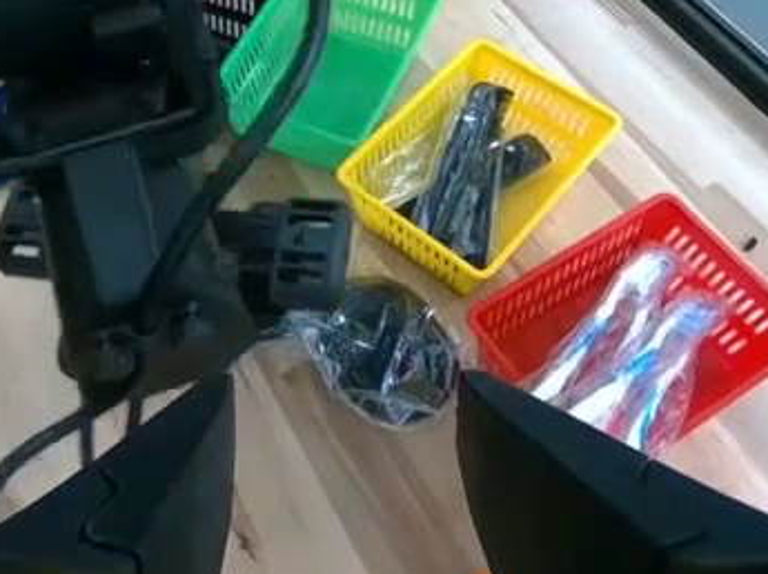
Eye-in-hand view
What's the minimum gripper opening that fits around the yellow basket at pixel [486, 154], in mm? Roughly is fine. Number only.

153

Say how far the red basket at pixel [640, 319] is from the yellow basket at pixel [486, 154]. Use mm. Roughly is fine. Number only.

147

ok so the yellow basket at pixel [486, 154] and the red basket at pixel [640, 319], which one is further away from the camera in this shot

yellow basket

